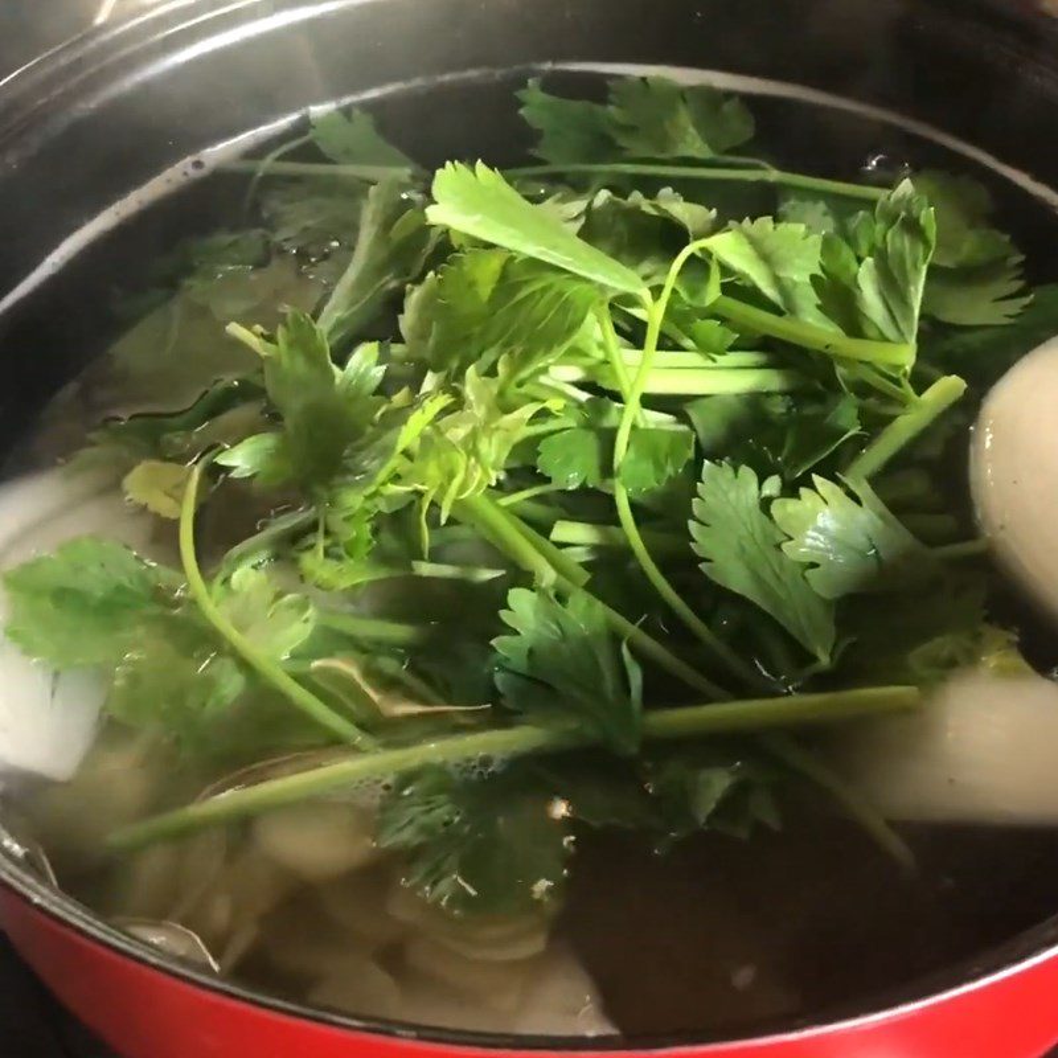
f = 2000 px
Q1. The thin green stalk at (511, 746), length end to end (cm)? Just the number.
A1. 14.5

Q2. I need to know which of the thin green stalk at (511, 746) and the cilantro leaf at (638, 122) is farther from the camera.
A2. cilantro leaf

